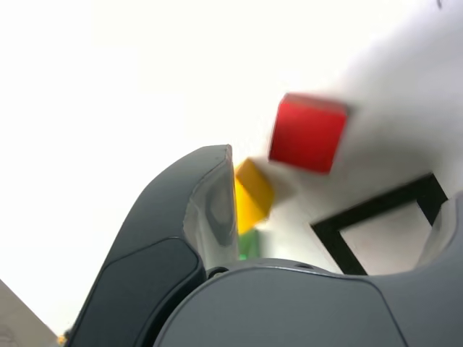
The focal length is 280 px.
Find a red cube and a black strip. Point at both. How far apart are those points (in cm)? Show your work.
Red cube: at (309, 123), depth: about 16.6 cm
Black strip: at (425, 189), depth: about 20.2 cm
Gap across the image: about 10.3 cm
Depth gap = 20.2 - 16.6 = 3.6 cm
Total distance = sqrt(gap across the image^2 + depth gap^2) = sqrt(10.3^2 + 3.6^2) = 10.9 cm
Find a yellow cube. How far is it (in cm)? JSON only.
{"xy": [255, 194], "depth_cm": 21.0}
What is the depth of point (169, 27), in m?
0.20
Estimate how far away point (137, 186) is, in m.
0.28
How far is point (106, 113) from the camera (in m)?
0.25
